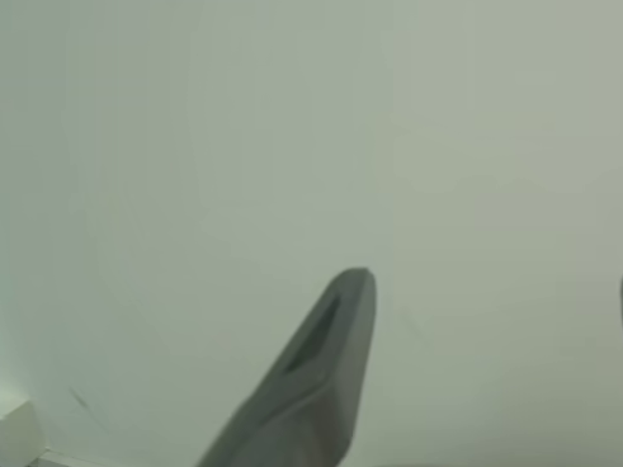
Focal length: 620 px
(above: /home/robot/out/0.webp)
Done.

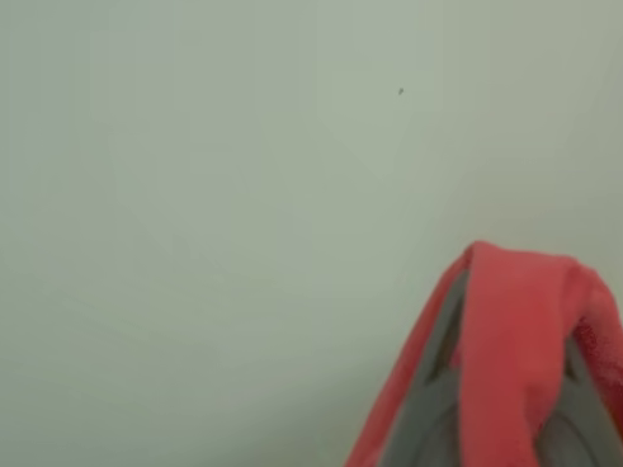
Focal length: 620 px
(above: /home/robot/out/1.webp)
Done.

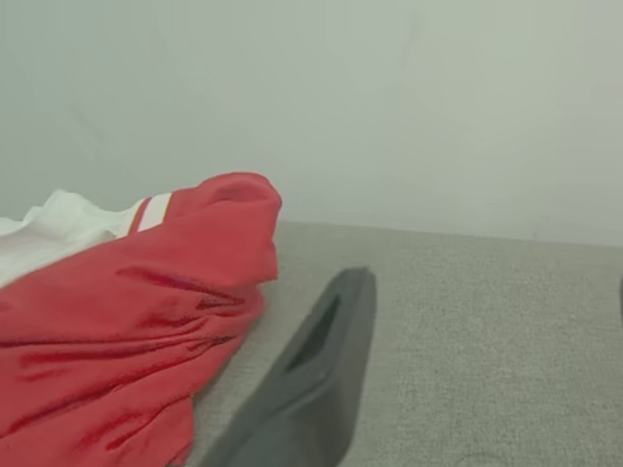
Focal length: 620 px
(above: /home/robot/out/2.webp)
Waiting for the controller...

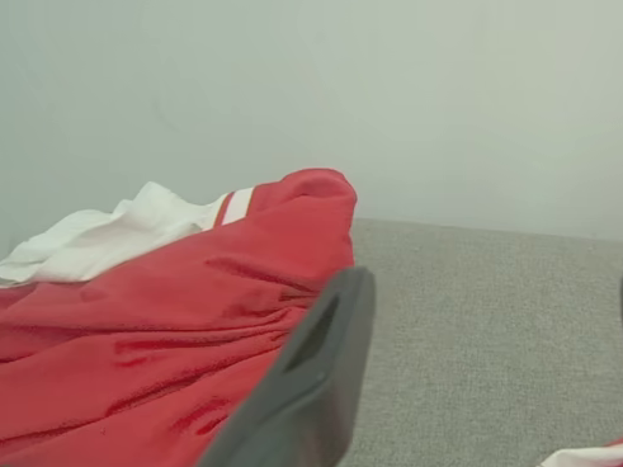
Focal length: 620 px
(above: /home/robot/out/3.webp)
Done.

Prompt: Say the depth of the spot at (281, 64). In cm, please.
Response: Approximately 64.6 cm.

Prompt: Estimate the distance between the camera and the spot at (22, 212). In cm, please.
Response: Approximately 79.2 cm.

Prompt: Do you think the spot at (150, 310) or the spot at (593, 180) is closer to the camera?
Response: The spot at (150, 310).

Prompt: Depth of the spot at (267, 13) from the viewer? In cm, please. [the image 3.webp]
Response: Approximately 63.1 cm.

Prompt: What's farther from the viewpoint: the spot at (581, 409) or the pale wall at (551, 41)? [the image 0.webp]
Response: The spot at (581, 409).

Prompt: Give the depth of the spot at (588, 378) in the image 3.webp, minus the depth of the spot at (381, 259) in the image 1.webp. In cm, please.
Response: -34.2 cm.

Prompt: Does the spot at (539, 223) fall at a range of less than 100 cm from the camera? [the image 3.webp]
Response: Yes.

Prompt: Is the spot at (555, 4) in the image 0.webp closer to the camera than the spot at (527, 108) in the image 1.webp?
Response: Yes.

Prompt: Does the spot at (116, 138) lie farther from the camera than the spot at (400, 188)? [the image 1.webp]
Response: No.

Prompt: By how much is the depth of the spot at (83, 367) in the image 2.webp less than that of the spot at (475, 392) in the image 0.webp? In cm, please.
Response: 27.0 cm.

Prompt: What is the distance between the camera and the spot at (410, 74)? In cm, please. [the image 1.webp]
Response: Approximately 58.7 cm.

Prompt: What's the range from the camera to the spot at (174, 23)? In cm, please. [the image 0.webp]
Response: Approximately 60.3 cm.

